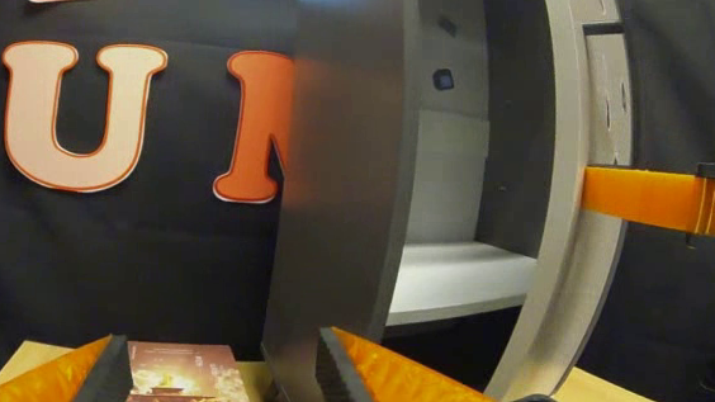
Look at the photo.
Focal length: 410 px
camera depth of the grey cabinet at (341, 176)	0.42 metres
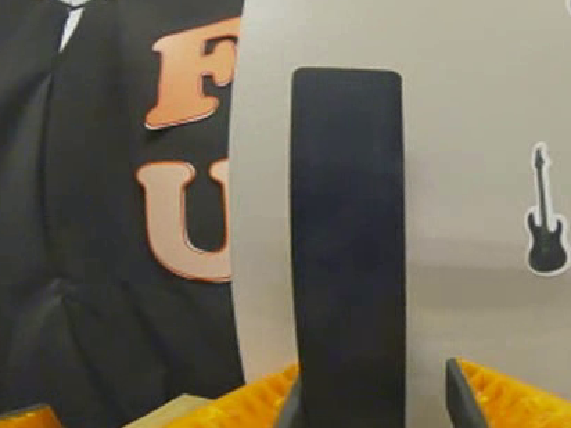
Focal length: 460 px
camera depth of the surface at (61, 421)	0.76 metres
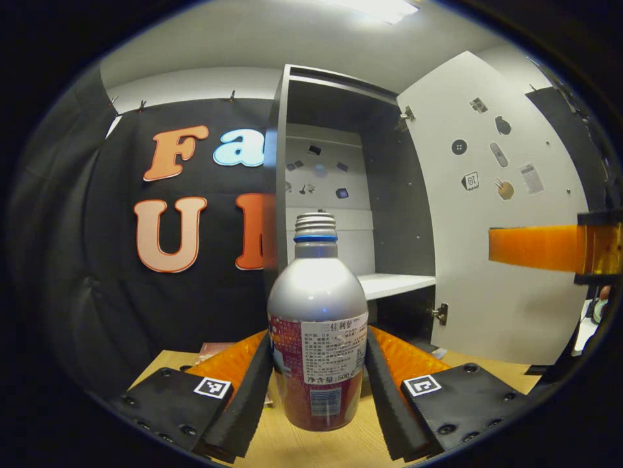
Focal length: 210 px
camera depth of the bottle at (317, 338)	0.09 metres
